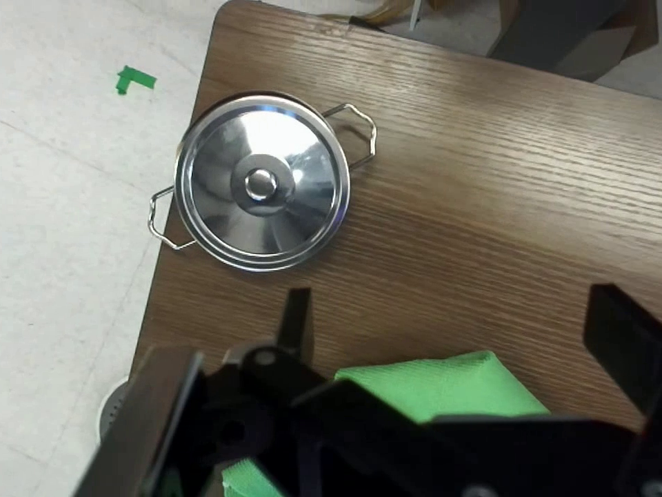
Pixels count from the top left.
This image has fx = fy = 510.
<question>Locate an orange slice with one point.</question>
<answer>Not in view</answer>
<question>The spot at (403, 125) — depth in inches? No need to be exact. Say it as you would aloud.</question>
<answer>Thirteen inches</answer>
<question>Estimate how far from the lens the spot at (153, 155) is. (in inches) No need to be exact. Say it as you would aloud.</question>
<answer>Forty-five inches</answer>
<question>depth of the cloth seen at (455, 389)
(in inches) No need to be exact. Say it as you would aloud.</question>
<answer>Twelve inches</answer>
